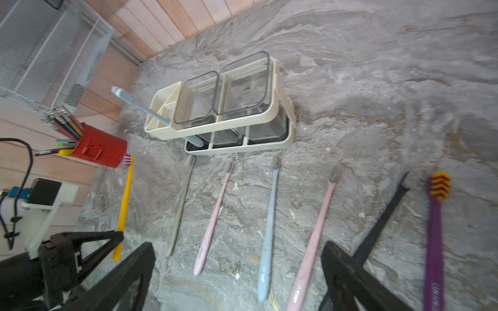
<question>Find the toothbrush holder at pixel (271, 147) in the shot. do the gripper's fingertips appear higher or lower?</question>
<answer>lower</answer>
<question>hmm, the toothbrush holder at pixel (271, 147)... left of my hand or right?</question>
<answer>right</answer>
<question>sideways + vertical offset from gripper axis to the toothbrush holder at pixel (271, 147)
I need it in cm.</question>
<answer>5.2 centimetres right and 3.1 centimetres down</answer>
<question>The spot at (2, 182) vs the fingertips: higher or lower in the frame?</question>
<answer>higher</answer>
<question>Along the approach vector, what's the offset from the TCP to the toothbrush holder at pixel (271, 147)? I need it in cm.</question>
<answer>19.9 centimetres</answer>
